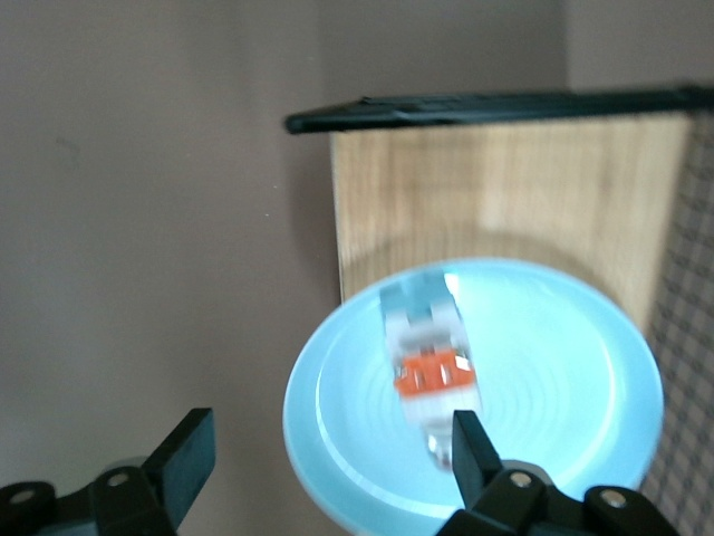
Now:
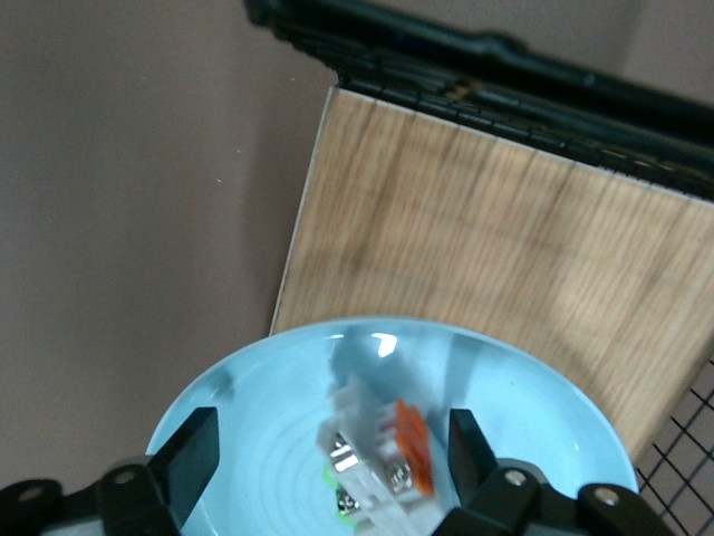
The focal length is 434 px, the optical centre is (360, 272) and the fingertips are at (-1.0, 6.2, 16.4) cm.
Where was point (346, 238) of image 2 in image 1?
[374, 225]
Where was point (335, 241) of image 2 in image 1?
[367, 229]
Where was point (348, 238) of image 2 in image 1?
[376, 224]
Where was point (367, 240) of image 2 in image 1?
[389, 221]
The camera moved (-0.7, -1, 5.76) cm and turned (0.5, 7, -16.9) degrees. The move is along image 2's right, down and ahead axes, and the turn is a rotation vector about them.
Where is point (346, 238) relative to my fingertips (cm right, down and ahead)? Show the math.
In image 1: (374, 225)
Lens distortion: small, but the parallax is too slight for a reliable depth
Estimated depth ≈ 14.9 cm
Right of the camera = (x − centre x) × depth / focal length = (346 − 360) × 14.9 / 434 = -0.5 cm
Down from the camera = (y − centre y) × depth / focal length = (238 − 272) × 14.9 / 434 = -1.2 cm
From the fingertips = (right, down, depth) − fingertips = (-0.5, -1.2, 14.9) − (-1.0, 6.2, 16.4) = (0.5, -7.4, -1.5) cm
If I closed now, would that point be between the fingertips? no
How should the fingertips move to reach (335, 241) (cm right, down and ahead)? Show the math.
In image 1: (367, 229)
Lens distortion: small
With the camera's turn undone = (367, 229) rotated by (-0.5, -7, 16.9) degrees = (326, 229)
Disparity in y = 229 − 241 = -12 px
Pixels from centre = 229 − 272 = -43 px
Depth = (focal length × move down − pixels from centre × move ahead) / disparity = (434 × (-1) − (-43) × 5.76) / (-12) = (-434 − (-247.68)) / (-12) = -186.32 / (-12) = 15.5 cm
Right of the camera = (x − centre x) × depth / focal length = (335 − 360) × 15.5 / 434 = -0.9 cm
Down from the camera = (y − centre y) × depth / focal length = (241 − 272) × 15.5 / 434 = -1.1 cm
From the fingertips = (right, down, depth) − fingertips = (-0.9, -1.1, 15.5) − (-1.0, 6.2, 16.4) = (0.1, -7.3, -0.9) cm
If I closed now, would that point be between the fingertips? no
